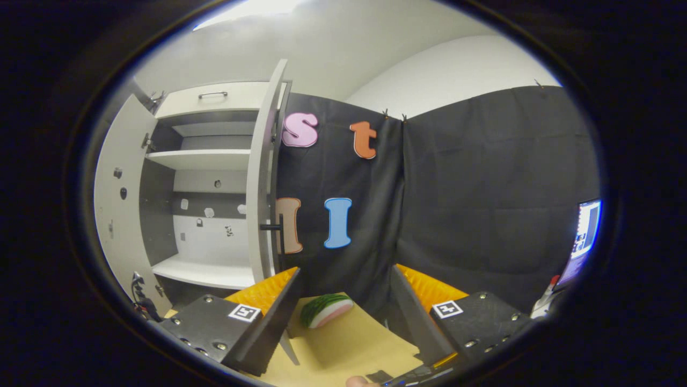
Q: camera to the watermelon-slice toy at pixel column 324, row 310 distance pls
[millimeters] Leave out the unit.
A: 650
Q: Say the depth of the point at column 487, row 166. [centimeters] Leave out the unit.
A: 59.9
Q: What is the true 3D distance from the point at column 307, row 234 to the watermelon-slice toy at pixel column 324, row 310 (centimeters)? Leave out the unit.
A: 45.8
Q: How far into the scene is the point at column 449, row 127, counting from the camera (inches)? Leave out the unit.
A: 30.7
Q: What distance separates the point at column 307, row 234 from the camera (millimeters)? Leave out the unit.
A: 856
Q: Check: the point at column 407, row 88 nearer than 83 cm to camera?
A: no
